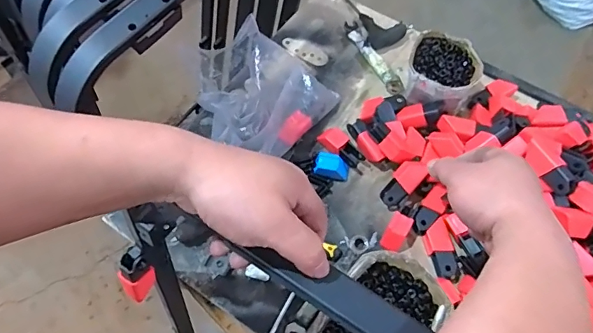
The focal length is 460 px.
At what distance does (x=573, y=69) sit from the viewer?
79.48 inches

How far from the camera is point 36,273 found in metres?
1.418

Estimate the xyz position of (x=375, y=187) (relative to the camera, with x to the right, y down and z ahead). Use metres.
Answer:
(0.127, 0.034, 0.727)

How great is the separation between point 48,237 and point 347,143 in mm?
1170

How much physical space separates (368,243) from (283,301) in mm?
152

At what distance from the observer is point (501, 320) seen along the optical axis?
0.867ft

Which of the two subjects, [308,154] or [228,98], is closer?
[228,98]

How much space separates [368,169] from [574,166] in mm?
299

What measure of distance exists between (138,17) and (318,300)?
1.135 feet

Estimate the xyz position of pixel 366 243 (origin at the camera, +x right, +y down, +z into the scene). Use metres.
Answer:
(0.102, 0.111, 0.662)

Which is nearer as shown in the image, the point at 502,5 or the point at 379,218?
the point at 379,218

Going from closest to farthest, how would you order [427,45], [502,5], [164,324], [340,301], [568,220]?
[340,301] → [568,220] → [427,45] → [164,324] → [502,5]

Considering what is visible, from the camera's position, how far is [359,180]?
72.7cm

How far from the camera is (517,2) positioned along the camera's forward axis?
88.34 inches

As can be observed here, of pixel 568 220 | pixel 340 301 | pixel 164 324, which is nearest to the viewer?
pixel 340 301

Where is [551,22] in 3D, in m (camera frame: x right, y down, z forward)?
(1.215, -0.689, 2.171)

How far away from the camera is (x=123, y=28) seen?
0.469 m

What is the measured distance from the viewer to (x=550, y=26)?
2.170m

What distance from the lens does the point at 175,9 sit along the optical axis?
51.1 cm

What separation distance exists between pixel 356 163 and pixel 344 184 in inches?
1.66

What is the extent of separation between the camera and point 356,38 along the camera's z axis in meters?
0.855

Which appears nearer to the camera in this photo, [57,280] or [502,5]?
[57,280]

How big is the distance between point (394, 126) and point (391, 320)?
0.444 metres
